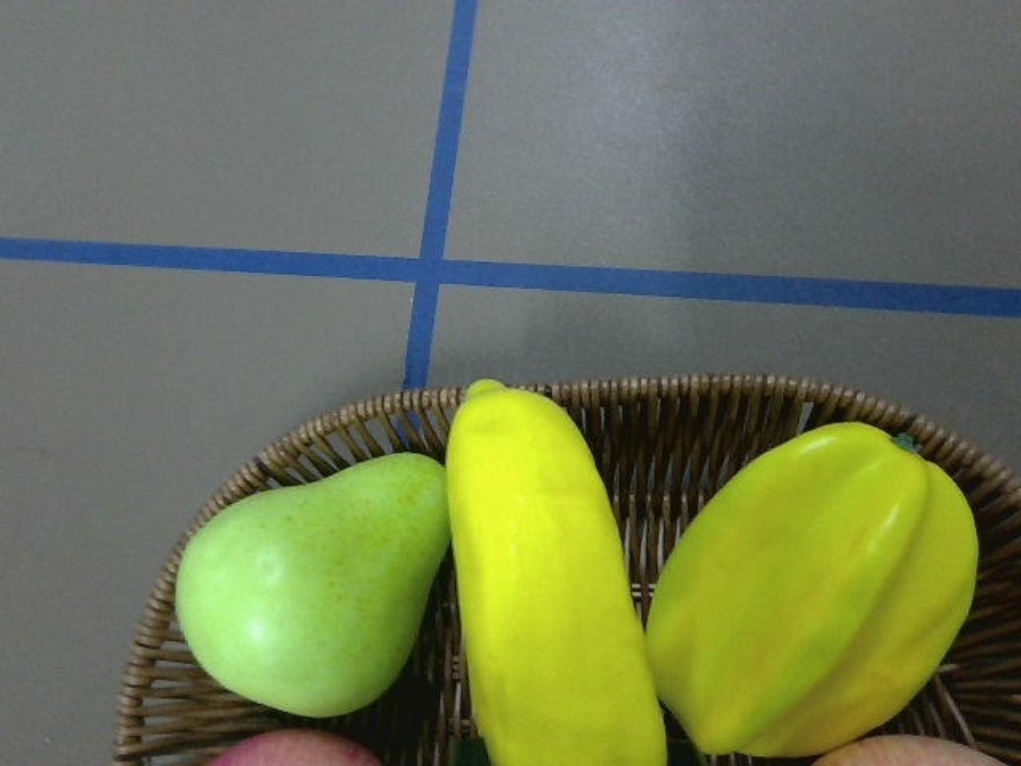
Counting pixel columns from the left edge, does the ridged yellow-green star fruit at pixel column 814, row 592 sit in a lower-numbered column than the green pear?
No.
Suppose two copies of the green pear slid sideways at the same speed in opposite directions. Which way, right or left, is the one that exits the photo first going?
Left.
